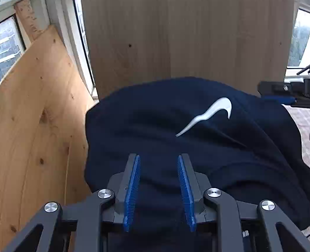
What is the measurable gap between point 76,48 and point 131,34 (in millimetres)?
154

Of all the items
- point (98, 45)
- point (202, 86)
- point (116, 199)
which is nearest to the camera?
point (116, 199)

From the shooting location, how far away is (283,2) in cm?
32.2

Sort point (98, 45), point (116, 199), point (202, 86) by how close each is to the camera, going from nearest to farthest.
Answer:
point (116, 199), point (202, 86), point (98, 45)

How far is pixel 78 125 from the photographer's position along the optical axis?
341mm

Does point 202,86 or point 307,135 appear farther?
point 307,135

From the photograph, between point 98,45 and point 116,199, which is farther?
point 98,45

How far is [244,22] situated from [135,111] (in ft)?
1.18

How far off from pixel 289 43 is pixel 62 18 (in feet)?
2.05

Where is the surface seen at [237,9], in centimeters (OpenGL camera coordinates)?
(19.4, 27.1, -32.6)

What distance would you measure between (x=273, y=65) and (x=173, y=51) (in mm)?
320

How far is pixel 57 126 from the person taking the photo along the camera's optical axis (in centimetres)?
26.4

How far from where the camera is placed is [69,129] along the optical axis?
305mm

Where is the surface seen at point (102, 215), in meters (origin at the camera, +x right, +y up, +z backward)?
(-0.022, -0.038, -0.066)

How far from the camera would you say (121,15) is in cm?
31.4

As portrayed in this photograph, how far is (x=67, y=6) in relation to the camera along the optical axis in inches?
12.20

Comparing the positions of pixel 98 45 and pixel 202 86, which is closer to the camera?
pixel 202 86

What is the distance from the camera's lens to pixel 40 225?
0.176ft

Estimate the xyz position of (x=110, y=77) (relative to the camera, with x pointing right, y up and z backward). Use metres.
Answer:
(-0.103, 0.110, -0.397)

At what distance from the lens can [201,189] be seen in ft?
0.27

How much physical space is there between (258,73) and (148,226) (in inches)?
19.27

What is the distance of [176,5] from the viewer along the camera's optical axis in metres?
0.31

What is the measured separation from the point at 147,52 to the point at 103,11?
5.30 inches
